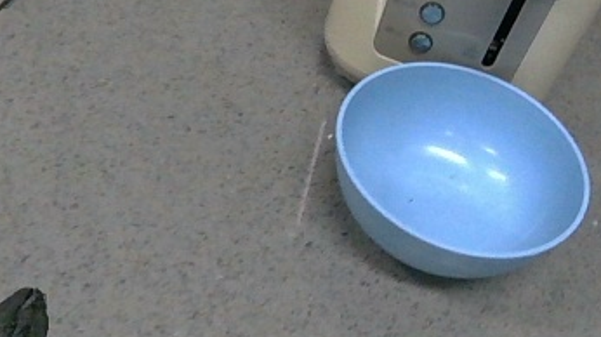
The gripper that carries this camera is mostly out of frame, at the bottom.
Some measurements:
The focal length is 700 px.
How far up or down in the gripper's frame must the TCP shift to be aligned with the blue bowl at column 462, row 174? Down by 132 mm
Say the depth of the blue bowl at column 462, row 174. ~418 mm
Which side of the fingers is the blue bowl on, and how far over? Right by 112 mm
